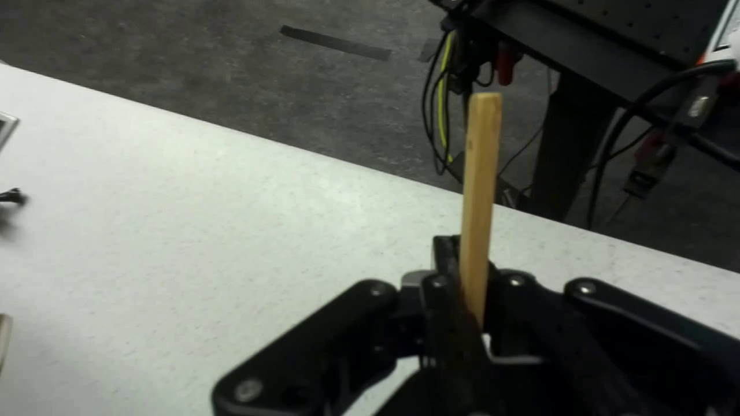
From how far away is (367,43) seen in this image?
4.877ft

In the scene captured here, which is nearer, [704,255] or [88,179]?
[88,179]

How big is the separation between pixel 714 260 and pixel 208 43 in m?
1.80

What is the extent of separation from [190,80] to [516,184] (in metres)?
1.27

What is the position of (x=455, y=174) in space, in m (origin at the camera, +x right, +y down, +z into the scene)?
(0.239, -0.098, 1.209)

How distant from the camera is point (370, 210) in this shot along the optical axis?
1.202 feet

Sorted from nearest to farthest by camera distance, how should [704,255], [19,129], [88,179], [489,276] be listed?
[489,276], [88,179], [19,129], [704,255]

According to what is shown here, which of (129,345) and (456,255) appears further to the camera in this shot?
(129,345)

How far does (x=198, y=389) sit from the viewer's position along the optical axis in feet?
1.17

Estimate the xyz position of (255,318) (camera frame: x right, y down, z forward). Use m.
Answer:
(-0.099, 0.094, 0.363)

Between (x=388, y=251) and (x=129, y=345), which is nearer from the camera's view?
(x=388, y=251)

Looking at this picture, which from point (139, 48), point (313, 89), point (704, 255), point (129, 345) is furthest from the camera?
point (139, 48)

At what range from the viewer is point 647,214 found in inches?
43.85

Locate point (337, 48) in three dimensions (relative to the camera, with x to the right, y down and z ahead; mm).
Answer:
(-120, -574, 1514)

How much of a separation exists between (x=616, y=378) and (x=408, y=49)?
1.47 meters

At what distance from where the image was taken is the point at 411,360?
1.047ft

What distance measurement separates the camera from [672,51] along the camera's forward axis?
1.182ft

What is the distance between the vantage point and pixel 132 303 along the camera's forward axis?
0.40 meters

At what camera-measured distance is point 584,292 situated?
0.12m

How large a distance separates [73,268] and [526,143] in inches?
44.70

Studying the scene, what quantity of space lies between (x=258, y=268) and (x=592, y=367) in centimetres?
32.7

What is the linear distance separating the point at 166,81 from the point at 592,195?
5.426 ft

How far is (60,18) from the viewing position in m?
1.99
